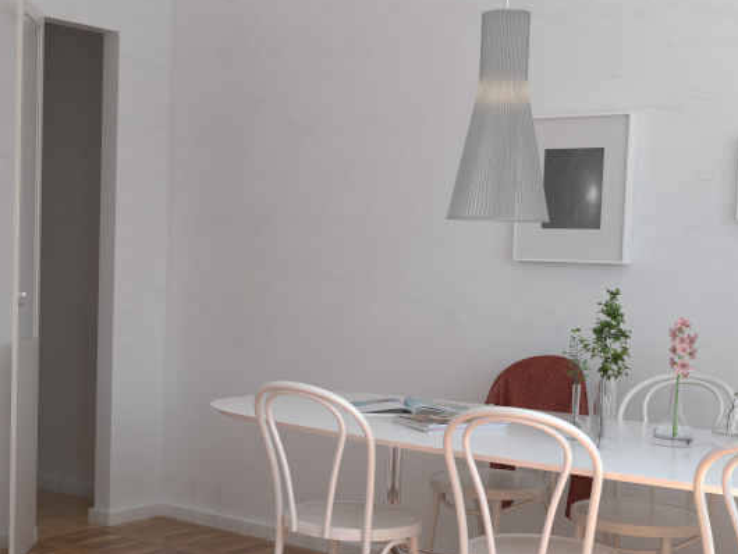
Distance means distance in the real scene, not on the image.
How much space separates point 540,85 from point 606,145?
0.37m

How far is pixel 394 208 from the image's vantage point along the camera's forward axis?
196 inches

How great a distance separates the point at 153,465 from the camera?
5681mm

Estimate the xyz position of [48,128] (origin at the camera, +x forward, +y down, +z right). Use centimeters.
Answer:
(619, -75, -163)

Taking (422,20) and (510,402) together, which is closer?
(510,402)

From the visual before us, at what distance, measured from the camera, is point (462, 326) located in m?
4.79

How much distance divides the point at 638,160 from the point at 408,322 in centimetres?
111

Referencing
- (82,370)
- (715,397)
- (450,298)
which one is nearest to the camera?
(715,397)

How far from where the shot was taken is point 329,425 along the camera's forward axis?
352 centimetres

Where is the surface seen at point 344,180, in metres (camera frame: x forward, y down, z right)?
(5.12, -0.40, -0.10)

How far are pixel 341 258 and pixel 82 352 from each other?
166 cm

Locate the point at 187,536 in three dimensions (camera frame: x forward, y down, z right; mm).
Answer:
(5314, 1136, -794)

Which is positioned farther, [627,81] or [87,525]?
[87,525]

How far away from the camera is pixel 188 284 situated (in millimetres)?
5627

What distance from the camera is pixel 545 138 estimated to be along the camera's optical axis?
455 cm

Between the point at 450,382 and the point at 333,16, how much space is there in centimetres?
159

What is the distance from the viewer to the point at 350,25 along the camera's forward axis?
201 inches

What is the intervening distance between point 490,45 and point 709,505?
1516mm

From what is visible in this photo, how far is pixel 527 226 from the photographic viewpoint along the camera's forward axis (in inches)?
181

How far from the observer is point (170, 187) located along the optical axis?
569cm

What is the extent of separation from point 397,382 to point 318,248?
0.67m

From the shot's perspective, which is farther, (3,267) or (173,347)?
(173,347)

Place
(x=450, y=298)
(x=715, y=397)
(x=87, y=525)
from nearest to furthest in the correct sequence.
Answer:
(x=715, y=397) < (x=450, y=298) < (x=87, y=525)
